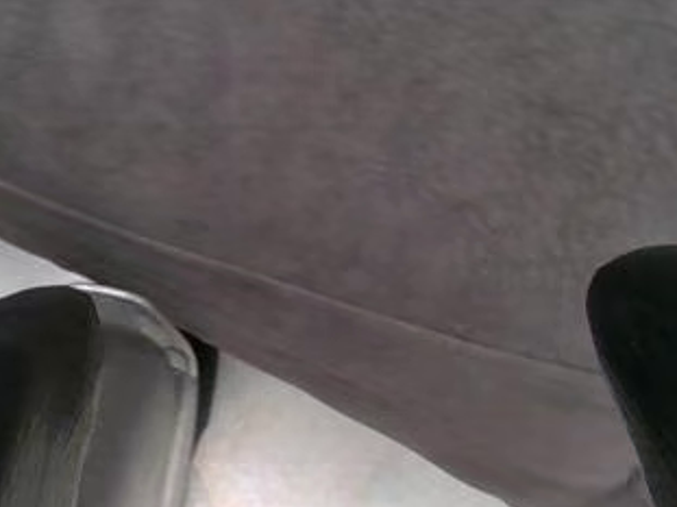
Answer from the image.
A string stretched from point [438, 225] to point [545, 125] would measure 3.3 cm.
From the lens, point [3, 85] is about 21.5 cm away.
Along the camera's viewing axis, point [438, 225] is 21.7 cm out.
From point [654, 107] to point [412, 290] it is 7.1 cm.
